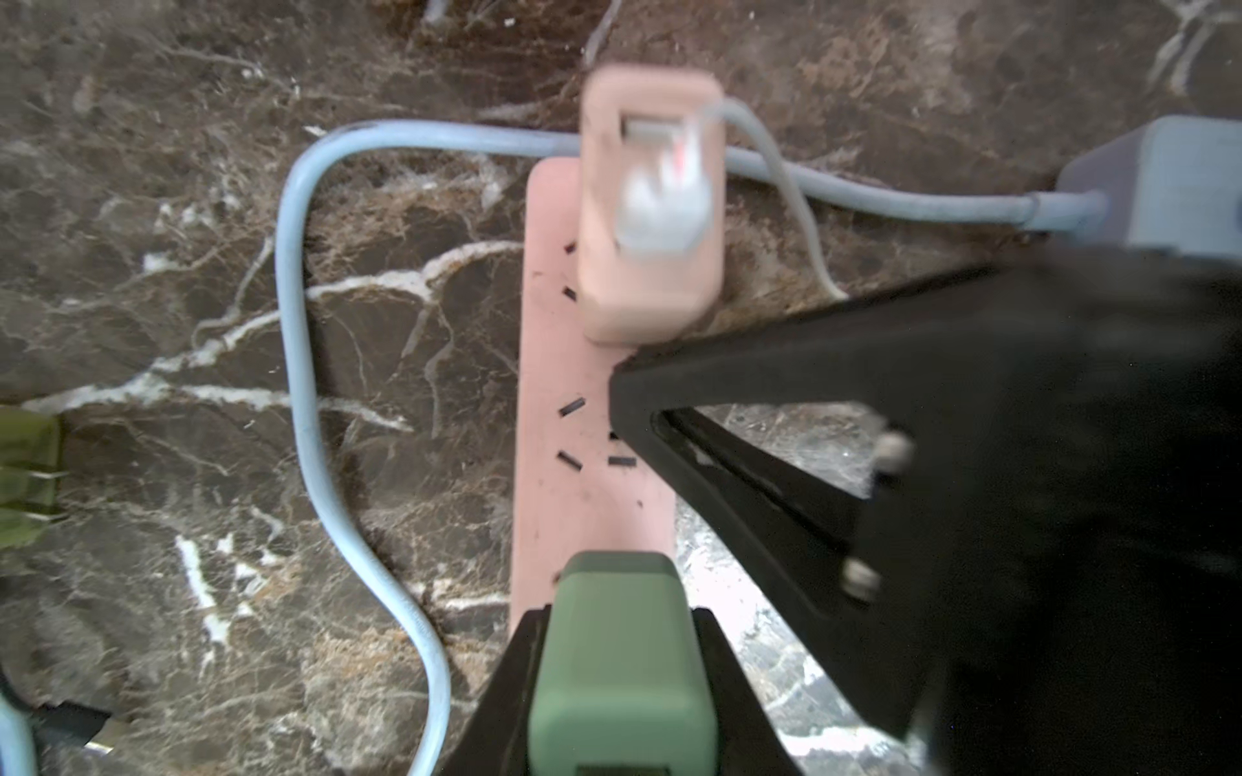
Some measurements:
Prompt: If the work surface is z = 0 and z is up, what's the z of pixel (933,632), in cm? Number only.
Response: 9.4

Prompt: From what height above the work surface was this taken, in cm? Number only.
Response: 15.1

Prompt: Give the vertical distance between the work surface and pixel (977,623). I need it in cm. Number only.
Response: 9.7

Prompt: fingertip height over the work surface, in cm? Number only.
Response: 6.0

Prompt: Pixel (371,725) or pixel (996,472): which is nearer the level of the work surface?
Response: pixel (371,725)

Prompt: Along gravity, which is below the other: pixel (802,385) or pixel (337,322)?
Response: pixel (337,322)

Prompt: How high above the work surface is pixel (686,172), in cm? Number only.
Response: 7.5

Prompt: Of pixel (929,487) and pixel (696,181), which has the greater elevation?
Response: pixel (929,487)

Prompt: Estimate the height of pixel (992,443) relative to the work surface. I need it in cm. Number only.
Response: 10.3

